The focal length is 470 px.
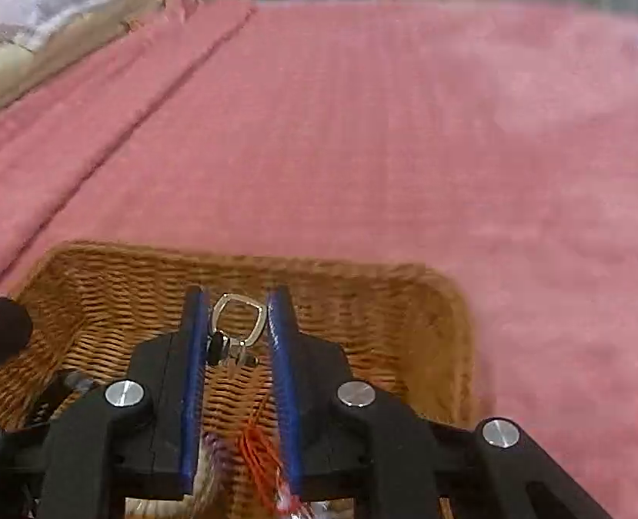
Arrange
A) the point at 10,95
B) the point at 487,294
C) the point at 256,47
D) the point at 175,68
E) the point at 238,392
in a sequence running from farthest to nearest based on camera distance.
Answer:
the point at 256,47
the point at 175,68
the point at 10,95
the point at 487,294
the point at 238,392

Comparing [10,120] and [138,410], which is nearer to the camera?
[138,410]

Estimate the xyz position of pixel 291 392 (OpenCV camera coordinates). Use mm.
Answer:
(-5, 25, 88)

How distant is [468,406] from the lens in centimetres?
21.1

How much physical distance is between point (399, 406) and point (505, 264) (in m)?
0.306

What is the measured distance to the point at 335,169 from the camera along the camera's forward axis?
485mm

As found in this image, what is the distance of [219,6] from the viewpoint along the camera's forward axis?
1.070 meters

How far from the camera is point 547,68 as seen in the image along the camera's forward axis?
689mm

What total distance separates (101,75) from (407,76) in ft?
1.736

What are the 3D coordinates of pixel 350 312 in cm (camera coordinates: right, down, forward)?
(2.0, 3.3, 29.2)

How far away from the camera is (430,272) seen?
0.277 m

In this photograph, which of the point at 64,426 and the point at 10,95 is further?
the point at 10,95

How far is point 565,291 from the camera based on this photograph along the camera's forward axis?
33.2 cm

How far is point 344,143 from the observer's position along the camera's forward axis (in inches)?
20.70

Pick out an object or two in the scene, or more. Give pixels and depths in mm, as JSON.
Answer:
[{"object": "basket", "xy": [395, 305], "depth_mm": 284}, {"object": "pink bedspread", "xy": [472, 150], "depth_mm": 496}]

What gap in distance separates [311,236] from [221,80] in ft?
1.444

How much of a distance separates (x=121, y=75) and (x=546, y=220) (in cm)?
70.6

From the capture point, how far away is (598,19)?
94.9cm
